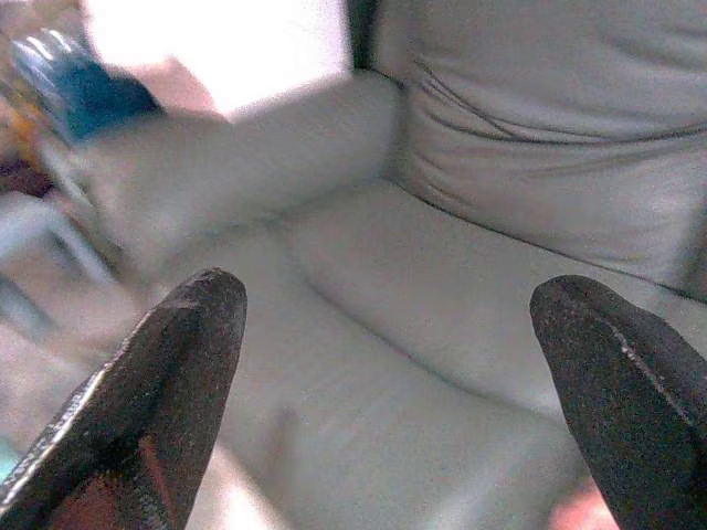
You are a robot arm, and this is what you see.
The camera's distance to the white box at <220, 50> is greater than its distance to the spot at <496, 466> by 15 in.
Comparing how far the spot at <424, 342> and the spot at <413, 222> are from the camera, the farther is the spot at <413, 222>.
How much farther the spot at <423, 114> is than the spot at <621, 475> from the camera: 30 in.
